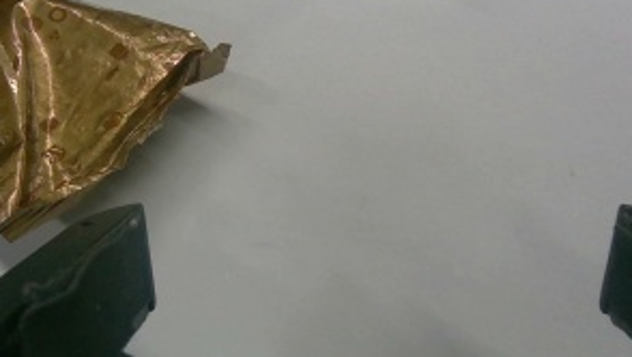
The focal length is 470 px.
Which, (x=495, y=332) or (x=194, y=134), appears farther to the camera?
(x=194, y=134)

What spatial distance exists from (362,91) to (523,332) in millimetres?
108

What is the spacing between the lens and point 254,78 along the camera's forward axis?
0.198 m

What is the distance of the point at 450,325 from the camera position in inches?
5.32

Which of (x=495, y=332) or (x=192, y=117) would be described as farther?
(x=192, y=117)

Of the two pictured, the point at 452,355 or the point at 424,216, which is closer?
the point at 452,355

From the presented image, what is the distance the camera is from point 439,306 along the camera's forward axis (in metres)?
0.139

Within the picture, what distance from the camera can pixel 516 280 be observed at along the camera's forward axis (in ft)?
0.468

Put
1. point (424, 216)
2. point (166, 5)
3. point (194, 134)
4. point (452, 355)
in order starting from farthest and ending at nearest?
point (166, 5), point (194, 134), point (424, 216), point (452, 355)

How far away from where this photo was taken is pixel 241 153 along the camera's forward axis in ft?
0.575

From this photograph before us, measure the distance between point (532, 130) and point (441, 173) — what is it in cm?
4.2

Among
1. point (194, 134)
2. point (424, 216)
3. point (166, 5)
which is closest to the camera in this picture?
point (424, 216)

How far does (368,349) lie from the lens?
13.2 centimetres

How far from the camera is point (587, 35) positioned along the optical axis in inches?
8.18

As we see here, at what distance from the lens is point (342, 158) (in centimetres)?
17.2

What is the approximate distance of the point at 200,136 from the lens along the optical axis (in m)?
0.181

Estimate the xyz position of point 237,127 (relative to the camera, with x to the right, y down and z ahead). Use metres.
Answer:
(-0.030, -0.019, 0.183)

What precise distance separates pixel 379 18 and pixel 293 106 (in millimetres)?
67

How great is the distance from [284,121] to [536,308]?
0.110 meters

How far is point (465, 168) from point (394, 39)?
74 mm

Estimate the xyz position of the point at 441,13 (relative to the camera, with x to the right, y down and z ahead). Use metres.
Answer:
(0.059, -0.077, 0.219)

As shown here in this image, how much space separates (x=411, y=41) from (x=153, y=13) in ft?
0.401

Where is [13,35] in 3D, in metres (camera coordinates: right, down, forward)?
(-0.103, -0.049, 0.164)
